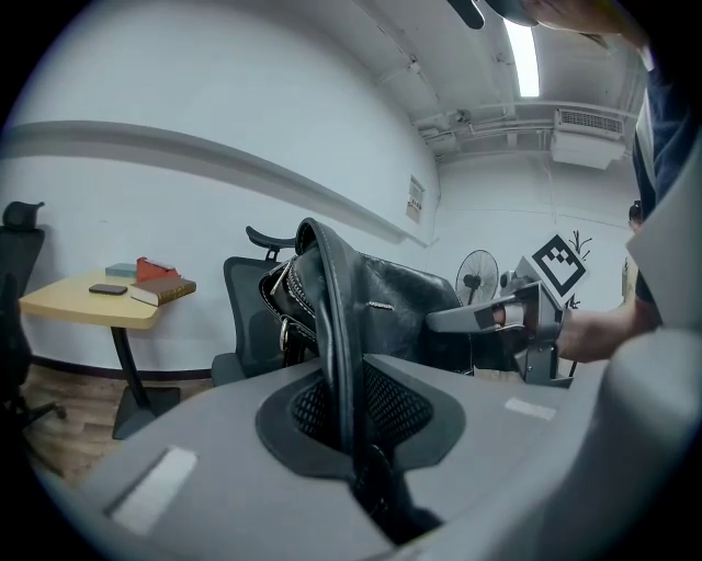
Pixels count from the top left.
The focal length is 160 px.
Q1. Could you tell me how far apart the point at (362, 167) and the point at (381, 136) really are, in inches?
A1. approximately 20 inches

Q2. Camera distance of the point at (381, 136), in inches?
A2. approximately 51 inches

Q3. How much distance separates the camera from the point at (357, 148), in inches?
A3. approximately 45 inches

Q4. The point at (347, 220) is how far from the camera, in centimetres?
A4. approximately 139 centimetres

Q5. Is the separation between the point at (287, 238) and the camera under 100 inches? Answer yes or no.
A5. yes

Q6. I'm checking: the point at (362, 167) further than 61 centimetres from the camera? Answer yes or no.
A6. yes

